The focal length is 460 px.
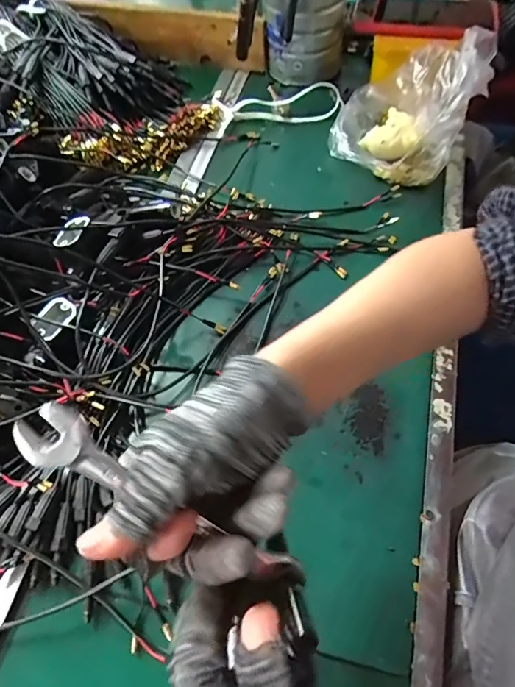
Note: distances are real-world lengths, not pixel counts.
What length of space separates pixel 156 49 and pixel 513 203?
1.886 ft

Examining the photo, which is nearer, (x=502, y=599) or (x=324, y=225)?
(x=502, y=599)

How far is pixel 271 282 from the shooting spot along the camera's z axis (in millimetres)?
461

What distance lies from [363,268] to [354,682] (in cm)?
33.9

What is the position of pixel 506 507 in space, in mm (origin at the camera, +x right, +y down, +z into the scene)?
(191, 126, 357)

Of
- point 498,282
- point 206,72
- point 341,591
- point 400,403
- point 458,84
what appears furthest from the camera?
point 206,72

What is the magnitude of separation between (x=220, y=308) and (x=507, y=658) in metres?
0.330

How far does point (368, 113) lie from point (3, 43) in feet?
1.452

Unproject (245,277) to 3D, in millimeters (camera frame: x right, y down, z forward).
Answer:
(-12, -66, 466)

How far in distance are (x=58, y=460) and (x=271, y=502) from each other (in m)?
0.219

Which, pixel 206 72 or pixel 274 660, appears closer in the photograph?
pixel 274 660

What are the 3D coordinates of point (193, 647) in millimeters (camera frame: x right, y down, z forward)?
(-27, 128, 196)

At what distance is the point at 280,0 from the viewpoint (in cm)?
54.2

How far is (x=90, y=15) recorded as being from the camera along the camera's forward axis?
0.615m

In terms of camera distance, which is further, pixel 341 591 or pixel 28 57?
pixel 28 57

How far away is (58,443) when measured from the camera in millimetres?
363

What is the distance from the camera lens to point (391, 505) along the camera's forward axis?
353 mm

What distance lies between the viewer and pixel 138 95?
57.2 centimetres

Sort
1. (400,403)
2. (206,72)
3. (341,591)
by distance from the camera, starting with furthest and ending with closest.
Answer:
(206,72), (400,403), (341,591)

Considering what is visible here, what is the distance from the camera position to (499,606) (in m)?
0.285

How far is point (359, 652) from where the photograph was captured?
0.308m

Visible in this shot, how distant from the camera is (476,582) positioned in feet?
1.065
